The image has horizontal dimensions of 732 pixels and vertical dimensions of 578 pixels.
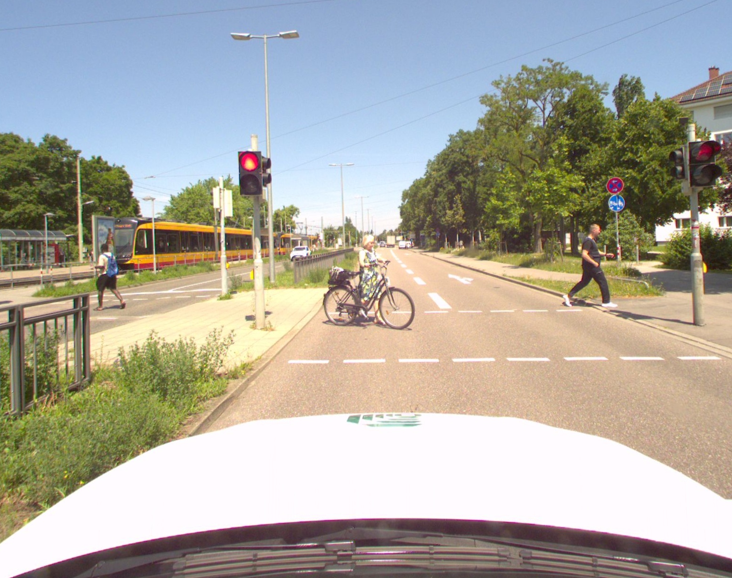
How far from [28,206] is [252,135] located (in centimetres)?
5628

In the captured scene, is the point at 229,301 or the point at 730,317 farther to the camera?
the point at 229,301

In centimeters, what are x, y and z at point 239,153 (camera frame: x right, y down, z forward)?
(-212, -225, 757)

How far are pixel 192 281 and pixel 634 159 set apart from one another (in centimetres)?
2762

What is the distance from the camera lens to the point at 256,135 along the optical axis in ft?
25.5

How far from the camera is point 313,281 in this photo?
15.7 meters

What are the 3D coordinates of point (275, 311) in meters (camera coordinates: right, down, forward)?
(-1.92, 0.46, 9.89)

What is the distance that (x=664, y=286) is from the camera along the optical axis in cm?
1224

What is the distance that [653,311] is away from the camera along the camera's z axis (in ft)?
29.5

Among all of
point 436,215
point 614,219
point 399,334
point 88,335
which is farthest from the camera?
point 436,215

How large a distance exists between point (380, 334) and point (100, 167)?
80.4m

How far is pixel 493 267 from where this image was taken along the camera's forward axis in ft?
75.8

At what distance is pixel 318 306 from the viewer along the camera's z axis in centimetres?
1075

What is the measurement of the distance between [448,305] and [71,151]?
60431mm

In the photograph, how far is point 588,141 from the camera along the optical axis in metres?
34.3

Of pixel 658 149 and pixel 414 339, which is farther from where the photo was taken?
pixel 658 149

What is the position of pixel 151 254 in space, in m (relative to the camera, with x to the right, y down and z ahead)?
(-13.27, -2.15, 28.72)

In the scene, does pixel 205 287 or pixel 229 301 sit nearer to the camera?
pixel 229 301

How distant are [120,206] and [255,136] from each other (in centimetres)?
7115

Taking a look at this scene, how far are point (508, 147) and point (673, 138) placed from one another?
960 cm

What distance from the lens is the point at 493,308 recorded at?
33.9ft

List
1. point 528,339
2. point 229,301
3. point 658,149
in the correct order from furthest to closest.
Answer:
point 658,149, point 229,301, point 528,339

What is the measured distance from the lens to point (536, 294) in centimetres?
1246
